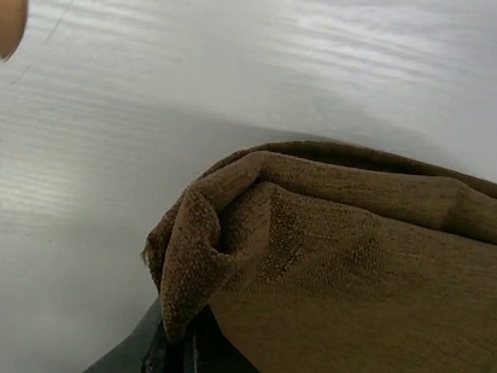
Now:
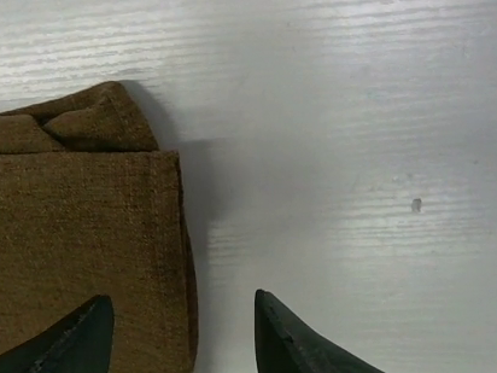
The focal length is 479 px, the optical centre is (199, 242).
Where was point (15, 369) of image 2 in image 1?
on the gripper
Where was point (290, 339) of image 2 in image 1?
on the gripper
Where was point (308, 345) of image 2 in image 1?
on the gripper
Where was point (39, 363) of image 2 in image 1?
on the gripper
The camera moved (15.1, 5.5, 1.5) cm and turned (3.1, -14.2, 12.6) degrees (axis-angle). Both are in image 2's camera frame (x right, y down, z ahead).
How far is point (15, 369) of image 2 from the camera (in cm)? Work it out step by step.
In image 1: it moves with the camera, so can't triangulate
Estimated depth ≈ 8.7 cm
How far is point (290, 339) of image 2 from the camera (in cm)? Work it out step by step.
In image 1: it moves with the camera, so can't triangulate
Estimated depth ≈ 10.2 cm
